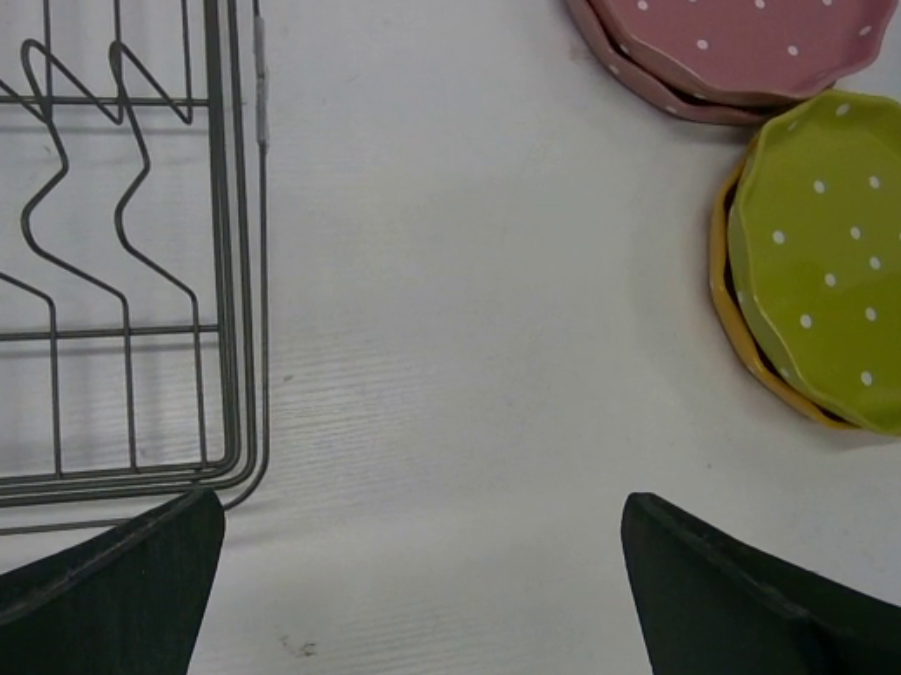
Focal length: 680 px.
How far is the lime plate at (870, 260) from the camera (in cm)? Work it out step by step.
Actual size ≈ 19.0 cm
Opposite edges: (838, 90), (896, 433)
Size in the image = sqrt((896 - 838)^2 + (433 - 90)^2) = 348 px
Depth = focal length * actual size / size in the image = 680 * 19.0 / 348 = 37.1 cm
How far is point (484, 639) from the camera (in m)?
0.34
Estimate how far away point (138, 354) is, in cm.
31.8
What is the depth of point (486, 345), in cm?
35.4
